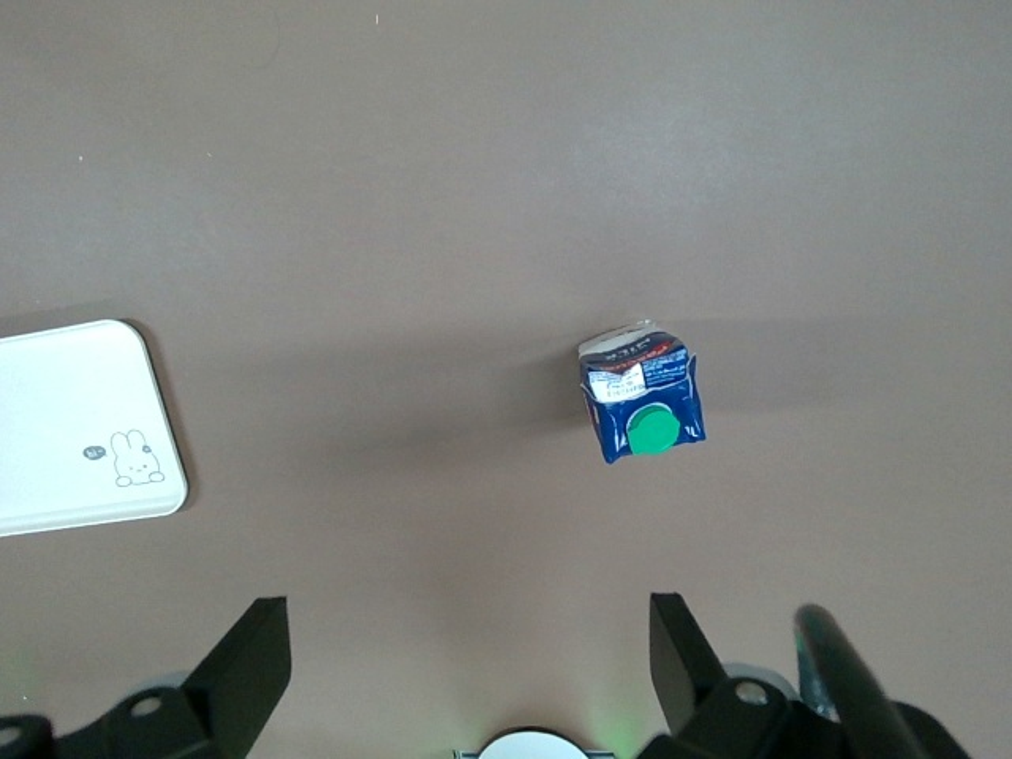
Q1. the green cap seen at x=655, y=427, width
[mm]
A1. About 35 mm.

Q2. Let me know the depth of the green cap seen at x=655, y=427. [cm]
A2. It's roughly 39.2 cm from the lens.

